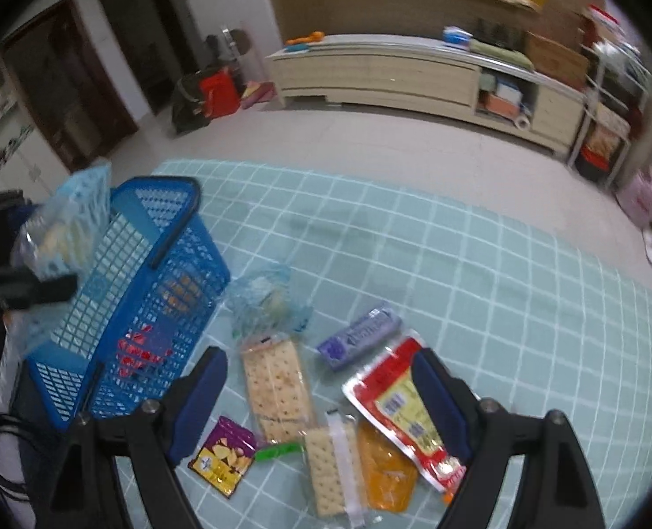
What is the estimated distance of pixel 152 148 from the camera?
144.0 centimetres

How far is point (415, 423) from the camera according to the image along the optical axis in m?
0.166

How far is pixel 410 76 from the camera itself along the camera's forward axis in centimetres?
105.1

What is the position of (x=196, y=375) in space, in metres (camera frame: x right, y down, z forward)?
(-0.047, 0.040, 0.084)

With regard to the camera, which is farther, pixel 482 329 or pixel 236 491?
pixel 482 329

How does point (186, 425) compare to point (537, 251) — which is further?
point (537, 251)

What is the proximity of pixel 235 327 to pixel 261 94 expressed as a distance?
182.8 cm

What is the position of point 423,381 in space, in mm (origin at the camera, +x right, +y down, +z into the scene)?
(38, 44, 93)

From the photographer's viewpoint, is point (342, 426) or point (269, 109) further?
point (269, 109)

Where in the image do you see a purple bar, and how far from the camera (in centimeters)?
(359, 335), 20.3 centimeters

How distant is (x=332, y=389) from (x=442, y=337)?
0.099m

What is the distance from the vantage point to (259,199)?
0.313 meters

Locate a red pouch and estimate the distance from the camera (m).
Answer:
[399, 406], 0.174 m

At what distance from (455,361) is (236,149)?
129.9 cm

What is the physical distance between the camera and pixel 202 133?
4.485 feet

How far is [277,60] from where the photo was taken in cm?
121.2

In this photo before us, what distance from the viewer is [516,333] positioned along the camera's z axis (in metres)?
0.193

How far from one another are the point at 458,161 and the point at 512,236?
2.890ft

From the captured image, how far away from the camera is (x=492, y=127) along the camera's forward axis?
3.455 feet

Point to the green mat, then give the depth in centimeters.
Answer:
(472, 260), 23.6 centimeters
